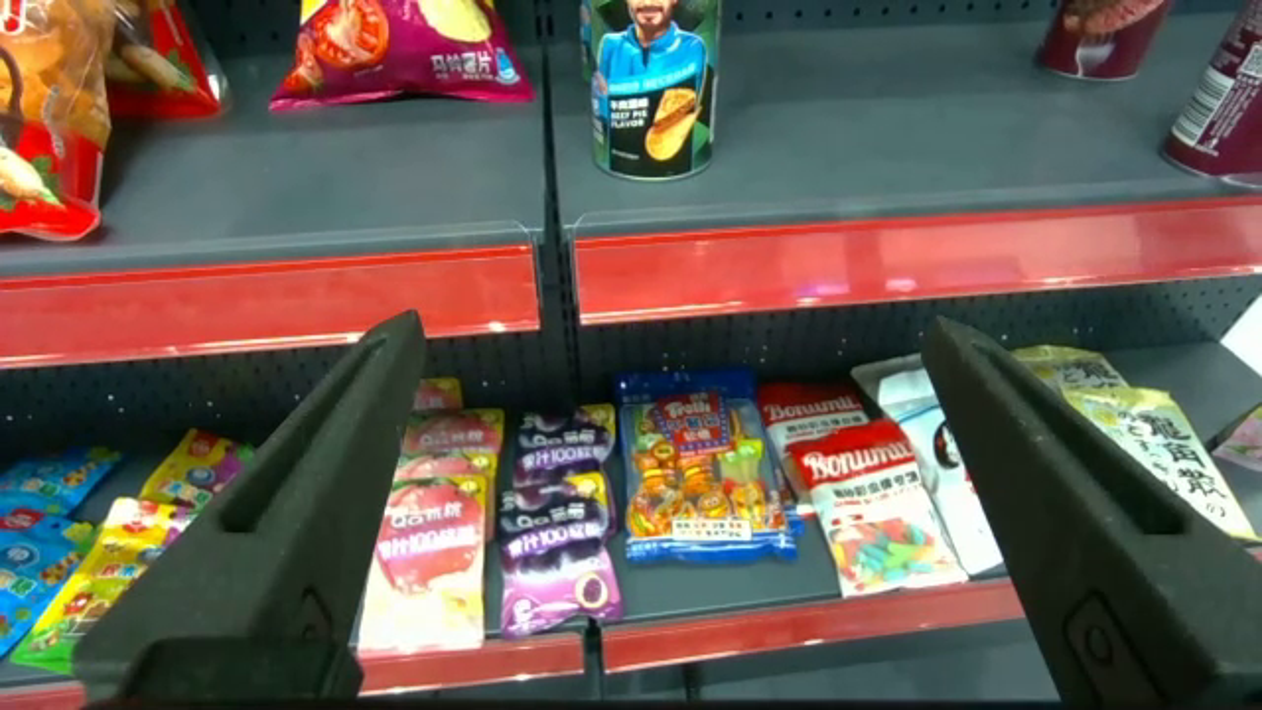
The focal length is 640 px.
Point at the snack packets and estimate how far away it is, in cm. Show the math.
Location: (689, 474)
Opposite edges: (625, 471), (769, 463)
Apparent span = sqrt((769 - 625)^2 + (471 - 463)^2) = 144 px
True span ≈ 15.1 cm
Depth = focal length * true span / apparent span = 640 * 15.1 / 144 = 67.1 cm
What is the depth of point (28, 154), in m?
0.292
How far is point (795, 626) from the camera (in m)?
0.603
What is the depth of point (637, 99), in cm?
30.5
